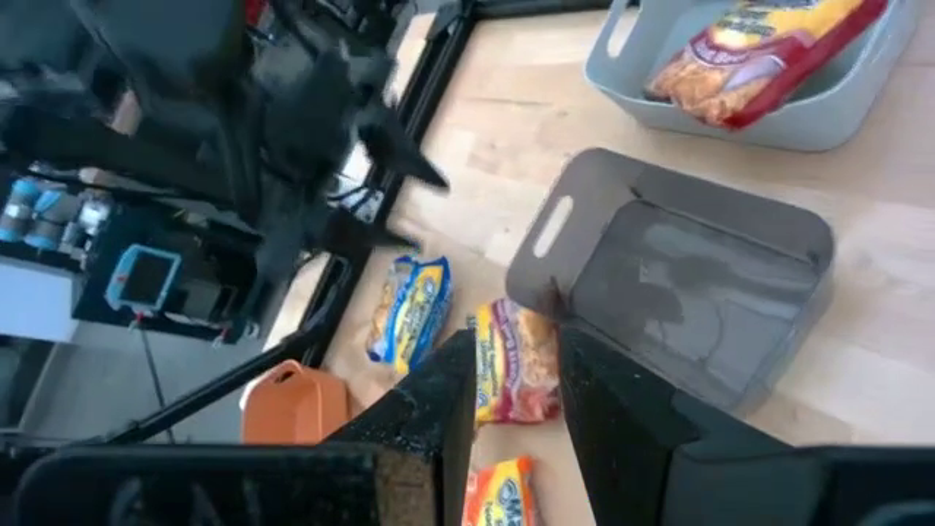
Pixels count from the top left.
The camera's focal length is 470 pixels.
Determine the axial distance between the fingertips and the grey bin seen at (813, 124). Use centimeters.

21 cm

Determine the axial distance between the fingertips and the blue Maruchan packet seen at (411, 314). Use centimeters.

38 cm

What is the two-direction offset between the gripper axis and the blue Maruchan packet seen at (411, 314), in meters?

0.08 m left and 0.18 m down

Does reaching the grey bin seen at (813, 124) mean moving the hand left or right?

right

